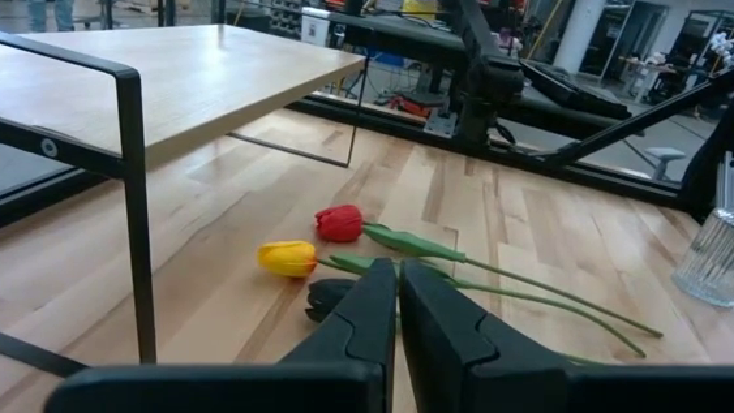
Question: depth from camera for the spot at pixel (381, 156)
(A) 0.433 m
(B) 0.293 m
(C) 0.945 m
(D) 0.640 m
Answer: (D) 0.640 m

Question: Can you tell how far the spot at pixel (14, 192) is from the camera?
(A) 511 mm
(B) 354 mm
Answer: (B) 354 mm

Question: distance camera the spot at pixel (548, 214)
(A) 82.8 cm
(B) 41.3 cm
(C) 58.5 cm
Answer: (C) 58.5 cm

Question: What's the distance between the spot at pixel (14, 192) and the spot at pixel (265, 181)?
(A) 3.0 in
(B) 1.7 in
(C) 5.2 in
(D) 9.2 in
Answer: (D) 9.2 in

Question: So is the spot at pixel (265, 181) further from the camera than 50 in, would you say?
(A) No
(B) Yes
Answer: (A) No

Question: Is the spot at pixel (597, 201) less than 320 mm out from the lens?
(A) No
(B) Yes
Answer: (A) No

